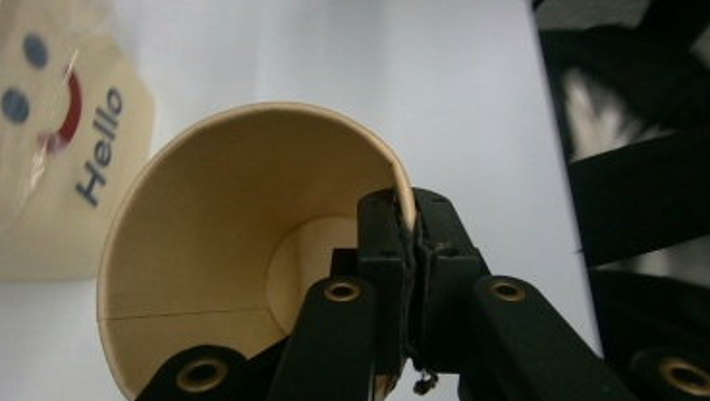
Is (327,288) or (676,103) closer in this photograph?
(327,288)

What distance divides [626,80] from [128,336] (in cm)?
35.3

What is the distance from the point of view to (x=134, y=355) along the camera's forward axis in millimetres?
109

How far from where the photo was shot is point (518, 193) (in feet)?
0.869

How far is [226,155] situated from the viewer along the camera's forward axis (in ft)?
0.450

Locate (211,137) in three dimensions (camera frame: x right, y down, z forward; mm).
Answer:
(-42, -18, 124)

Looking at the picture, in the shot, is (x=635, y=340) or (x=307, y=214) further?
(x=635, y=340)

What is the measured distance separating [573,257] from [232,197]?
0.666 feet

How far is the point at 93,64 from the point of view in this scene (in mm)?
221

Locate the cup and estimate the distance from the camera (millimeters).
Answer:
[230, 241], 172 millimeters

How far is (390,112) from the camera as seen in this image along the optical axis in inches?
11.35

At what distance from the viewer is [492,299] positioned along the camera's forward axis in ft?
0.234

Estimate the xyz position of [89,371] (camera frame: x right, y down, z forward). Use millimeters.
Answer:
(-151, 97, 235)

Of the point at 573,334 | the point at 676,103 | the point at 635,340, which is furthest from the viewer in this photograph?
the point at 676,103

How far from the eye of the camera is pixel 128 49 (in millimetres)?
316

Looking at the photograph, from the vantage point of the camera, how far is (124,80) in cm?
25.2

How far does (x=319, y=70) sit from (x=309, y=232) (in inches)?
6.00

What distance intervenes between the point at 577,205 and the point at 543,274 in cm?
6.3
